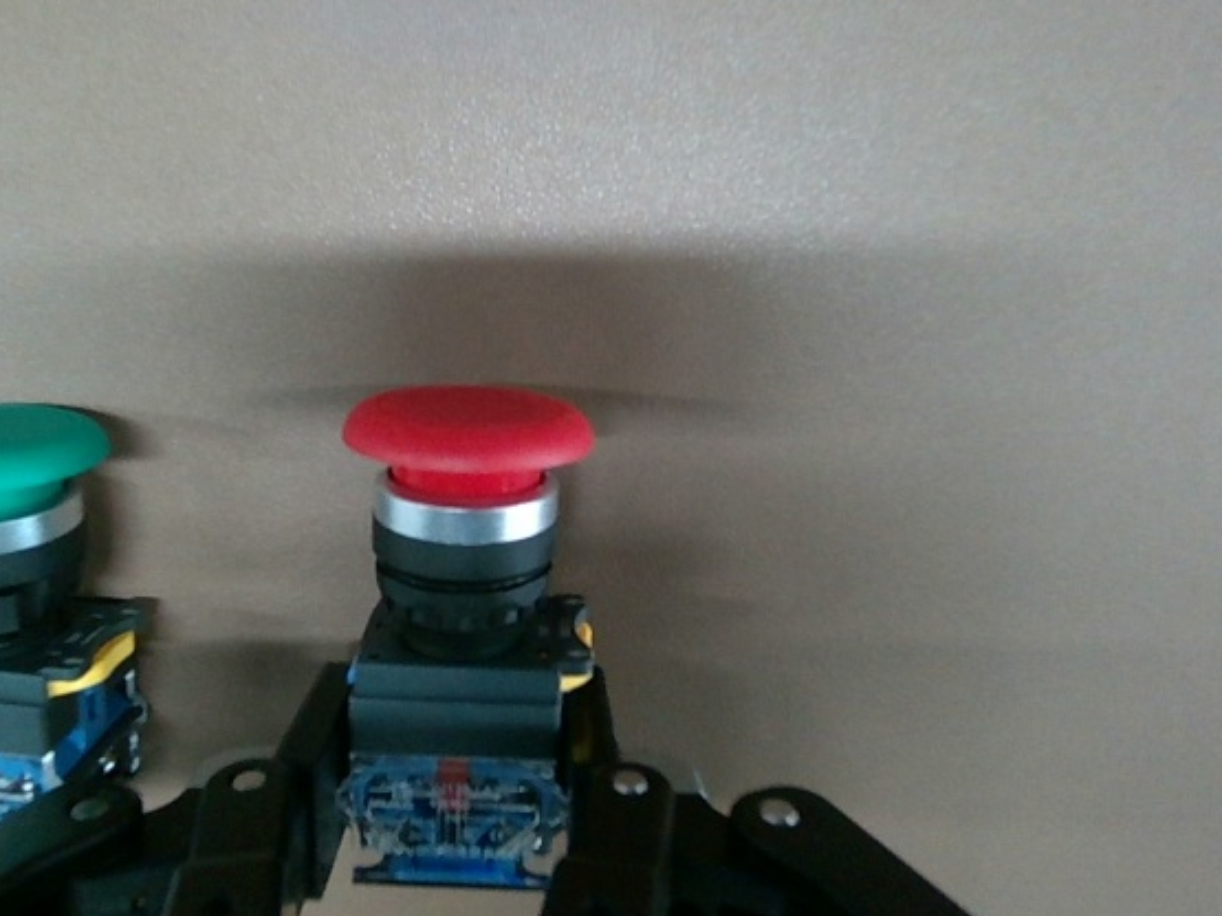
Prompt: Quick one: depth of the red button in m?
Response: 0.126

Prompt: How long is the red button physically in m?
Response: 0.038

